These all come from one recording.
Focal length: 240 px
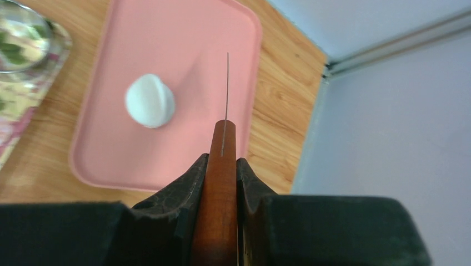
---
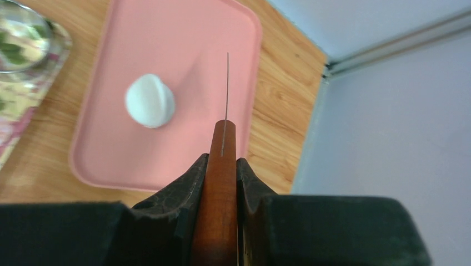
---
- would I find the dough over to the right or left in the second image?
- left
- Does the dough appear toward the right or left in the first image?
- left
